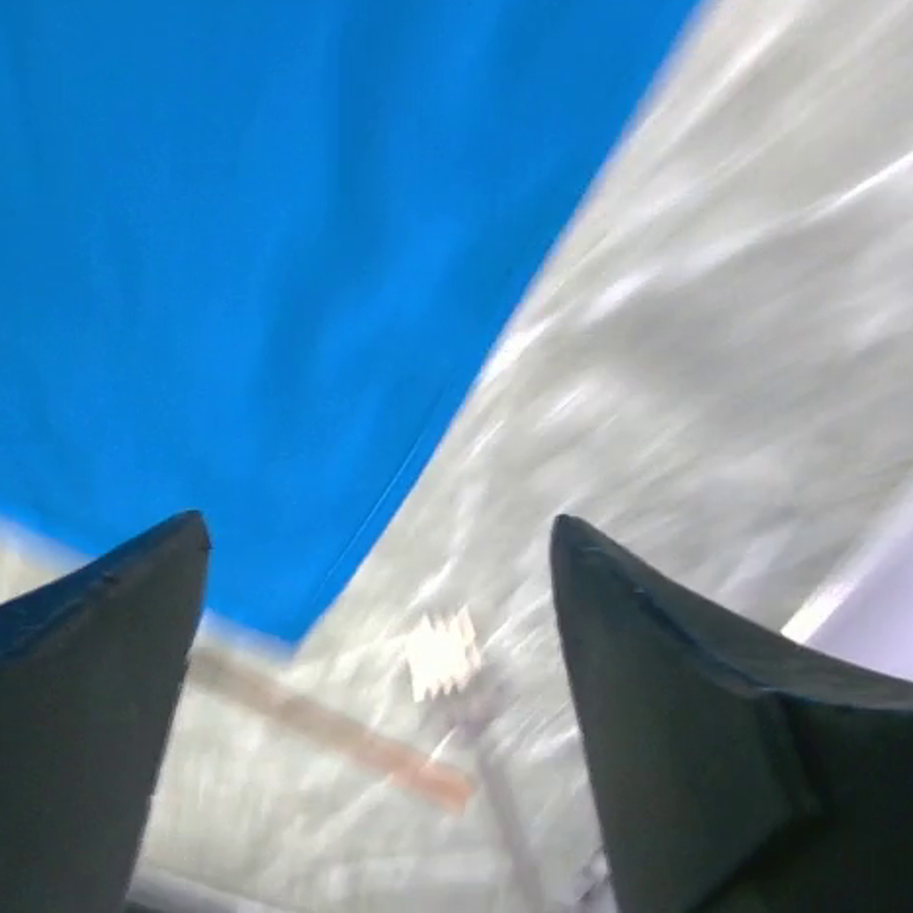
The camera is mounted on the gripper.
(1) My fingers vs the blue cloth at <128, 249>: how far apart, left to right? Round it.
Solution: Probably 0.09 m left.
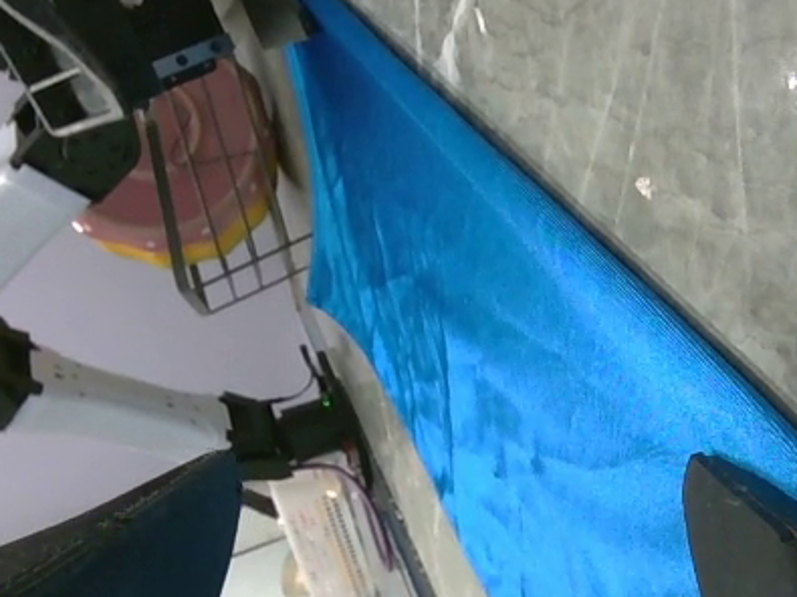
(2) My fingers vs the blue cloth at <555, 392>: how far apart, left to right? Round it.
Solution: Probably 0.02 m right.
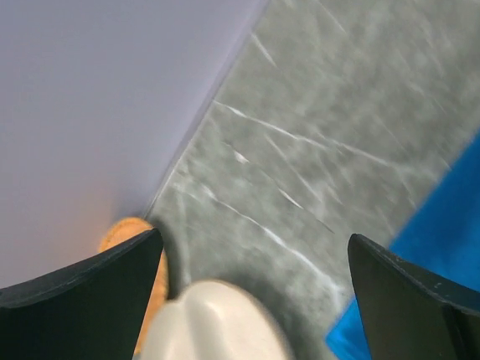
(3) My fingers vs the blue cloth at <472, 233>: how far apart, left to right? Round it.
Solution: Probably 0.15 m right.
